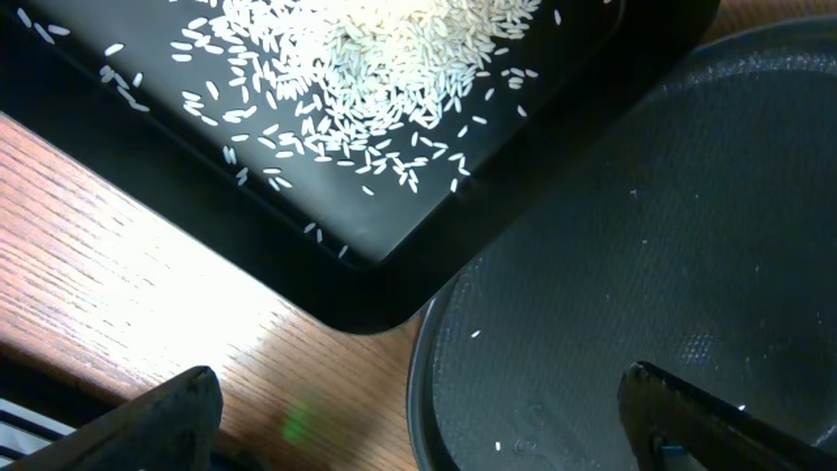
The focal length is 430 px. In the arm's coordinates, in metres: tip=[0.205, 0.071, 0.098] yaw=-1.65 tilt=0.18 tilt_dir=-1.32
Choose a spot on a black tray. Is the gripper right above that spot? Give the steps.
Black tray: at (413, 234)
Where the gripper would land: (381, 218)
Gap right in the image ≈ 0.015 m
Gap up in the image ≈ -0.009 m
Image right, in the arm's axes = (cos(yaw), sin(yaw)) = (cos(-1.65), sin(-1.65)) = (-0.079, -0.997)
Image up, in the arm's axes = (-sin(yaw), cos(yaw)) = (0.997, -0.079)
Move = gap right × image right + gap up × image up = 0.015 × (-0.079, -0.997) + (-0.009) × (0.997, -0.079) = (-0.010, -0.014) m
Target = tip + move = (0.205, 0.071) + (-0.010, -0.014) = (0.195, 0.057) m
Length of the move = √((-0.010)² + (-0.014)²) = 0.017 m
Lined up (within 0.02 m)? 0.017 < 0.02, so yes
